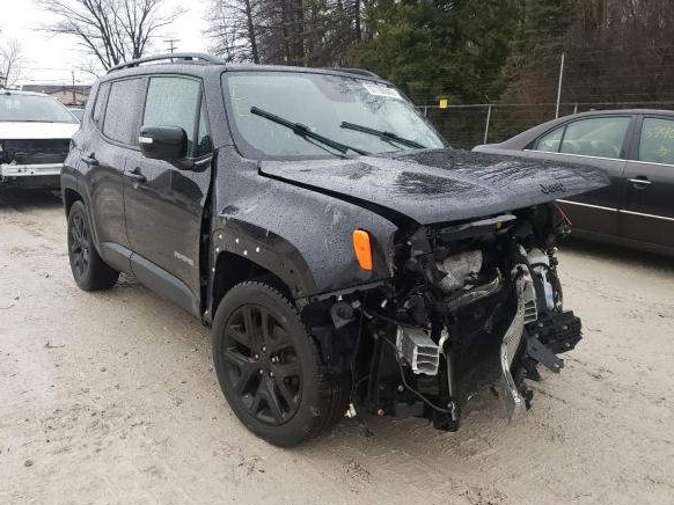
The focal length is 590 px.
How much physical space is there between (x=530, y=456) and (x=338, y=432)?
966 mm

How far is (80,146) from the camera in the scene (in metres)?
5.00

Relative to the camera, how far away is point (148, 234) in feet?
12.6

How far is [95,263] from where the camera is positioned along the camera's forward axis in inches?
200

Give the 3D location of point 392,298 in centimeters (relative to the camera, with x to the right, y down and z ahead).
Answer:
(23, 19, 247)

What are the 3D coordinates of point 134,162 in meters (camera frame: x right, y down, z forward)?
(-1.37, -0.61, 4.00)

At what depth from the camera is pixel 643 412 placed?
326cm

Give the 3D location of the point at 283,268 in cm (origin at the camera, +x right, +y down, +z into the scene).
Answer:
(-24, 7, 260)

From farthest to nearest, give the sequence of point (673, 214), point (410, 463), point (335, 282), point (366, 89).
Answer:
point (673, 214) > point (366, 89) > point (410, 463) > point (335, 282)

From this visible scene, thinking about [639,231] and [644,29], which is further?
[644,29]

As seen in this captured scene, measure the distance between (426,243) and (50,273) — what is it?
4.79m

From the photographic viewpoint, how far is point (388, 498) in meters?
2.58

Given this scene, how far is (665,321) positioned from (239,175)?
359 cm

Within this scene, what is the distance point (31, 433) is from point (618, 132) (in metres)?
5.97

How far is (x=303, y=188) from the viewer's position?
8.92ft

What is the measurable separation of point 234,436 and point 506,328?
4.87ft

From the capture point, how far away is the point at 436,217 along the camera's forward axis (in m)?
2.24

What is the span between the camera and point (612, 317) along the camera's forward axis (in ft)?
15.4

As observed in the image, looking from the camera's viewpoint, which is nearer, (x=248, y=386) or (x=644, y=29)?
(x=248, y=386)

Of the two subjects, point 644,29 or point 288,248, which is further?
point 644,29

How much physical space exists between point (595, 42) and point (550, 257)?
13143 mm

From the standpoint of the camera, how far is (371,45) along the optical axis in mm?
21915

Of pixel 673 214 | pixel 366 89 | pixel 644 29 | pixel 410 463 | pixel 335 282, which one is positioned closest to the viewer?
pixel 335 282
